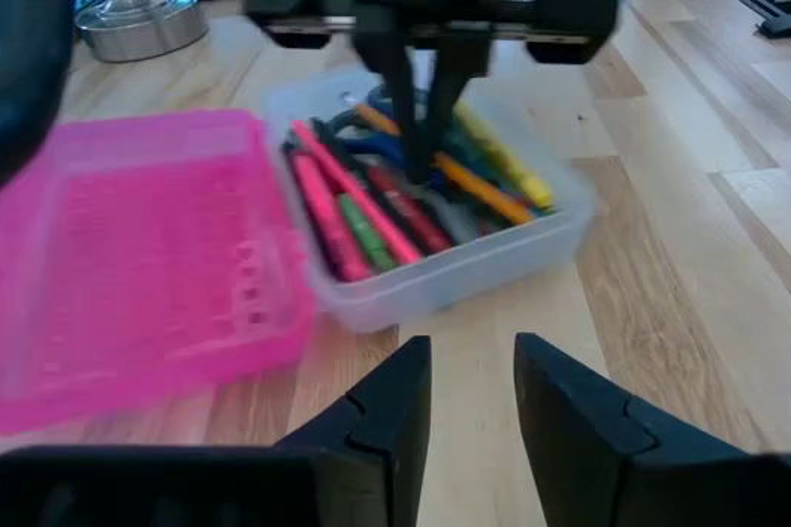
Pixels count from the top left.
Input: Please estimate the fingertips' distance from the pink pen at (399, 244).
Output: 5.5 inches
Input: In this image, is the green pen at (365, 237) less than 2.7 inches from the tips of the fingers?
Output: no
